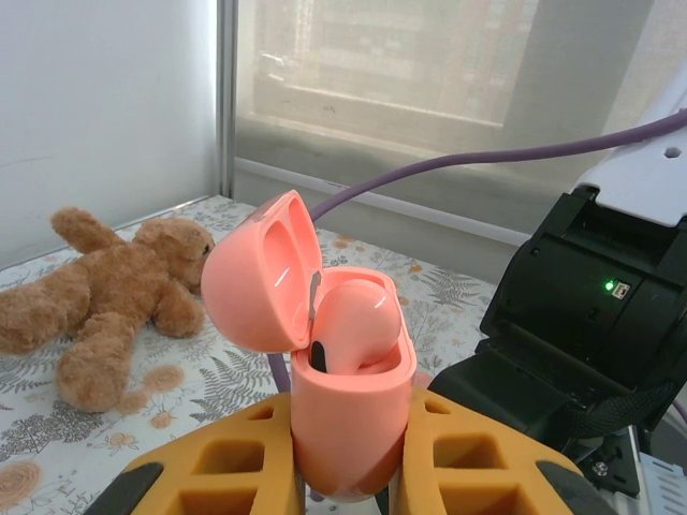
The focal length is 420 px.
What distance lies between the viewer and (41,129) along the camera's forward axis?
63.7cm

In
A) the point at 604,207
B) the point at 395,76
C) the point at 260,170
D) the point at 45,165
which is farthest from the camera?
the point at 260,170

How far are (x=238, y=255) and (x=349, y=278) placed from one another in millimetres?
28

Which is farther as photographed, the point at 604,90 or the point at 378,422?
the point at 604,90

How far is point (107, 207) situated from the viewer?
781 millimetres

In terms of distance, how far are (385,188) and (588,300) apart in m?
0.720

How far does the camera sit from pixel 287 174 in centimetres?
96.9

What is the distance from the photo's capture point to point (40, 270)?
1.954ft

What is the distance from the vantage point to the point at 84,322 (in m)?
0.451

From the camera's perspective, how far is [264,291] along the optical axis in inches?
2.68

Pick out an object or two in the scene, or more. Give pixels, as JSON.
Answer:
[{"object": "window", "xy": [430, 54]}]

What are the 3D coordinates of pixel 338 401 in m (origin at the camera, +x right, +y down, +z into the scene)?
(0.000, 0.023, 0.067)

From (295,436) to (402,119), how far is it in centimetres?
81.9

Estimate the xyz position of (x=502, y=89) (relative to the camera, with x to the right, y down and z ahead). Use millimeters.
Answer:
(285, -293, 730)

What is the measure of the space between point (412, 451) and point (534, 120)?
0.781 meters

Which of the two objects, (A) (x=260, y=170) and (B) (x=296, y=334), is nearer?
(B) (x=296, y=334)

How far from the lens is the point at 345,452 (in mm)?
71

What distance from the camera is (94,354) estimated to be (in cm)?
38.4
